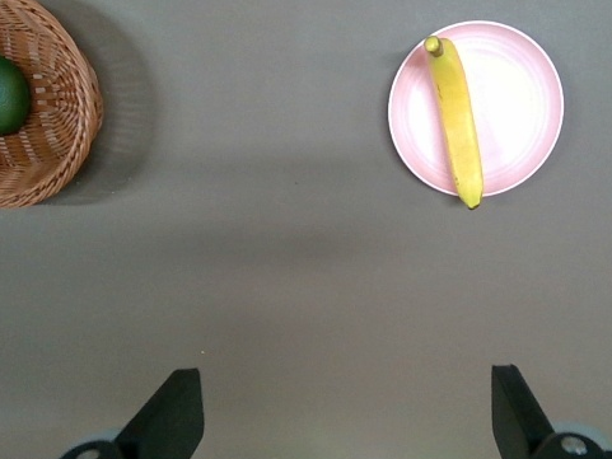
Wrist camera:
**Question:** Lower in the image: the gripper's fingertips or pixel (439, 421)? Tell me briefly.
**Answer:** Pixel (439, 421) is lower in the image.

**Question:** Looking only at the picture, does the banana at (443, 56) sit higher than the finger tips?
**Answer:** Yes.

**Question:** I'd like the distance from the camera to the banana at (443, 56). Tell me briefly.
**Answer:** Depth: 49.2 cm.

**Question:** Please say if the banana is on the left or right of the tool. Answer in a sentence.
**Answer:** Pretty sure it's right.

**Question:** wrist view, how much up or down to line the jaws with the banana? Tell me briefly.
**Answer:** Roughly 15.9 cm up.

